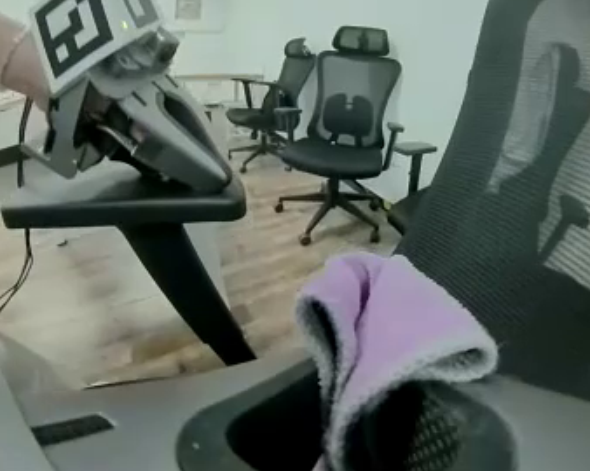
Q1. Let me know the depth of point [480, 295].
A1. About 7.0 inches.

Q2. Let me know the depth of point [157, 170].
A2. About 8.0 inches.

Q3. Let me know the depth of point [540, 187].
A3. About 5.3 inches.

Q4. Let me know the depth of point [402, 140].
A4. About 55.1 inches.

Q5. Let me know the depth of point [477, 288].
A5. About 7.1 inches.

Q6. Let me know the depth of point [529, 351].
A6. About 5.1 inches.

